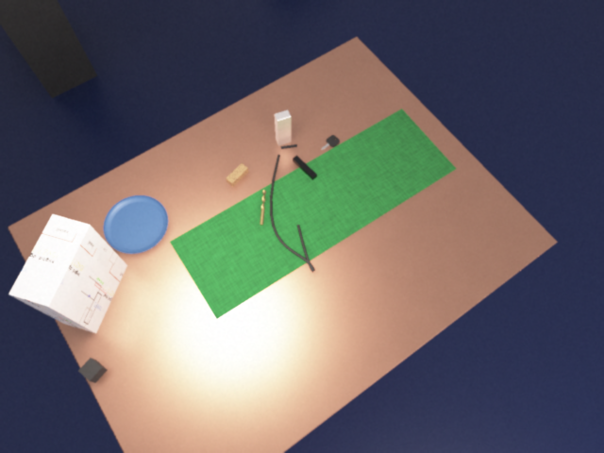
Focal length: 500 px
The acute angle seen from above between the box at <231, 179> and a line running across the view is 50°.
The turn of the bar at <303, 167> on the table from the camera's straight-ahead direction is 45°.
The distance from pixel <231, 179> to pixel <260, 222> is 0.12 meters.
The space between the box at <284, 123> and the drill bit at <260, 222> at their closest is 0.13 meters.
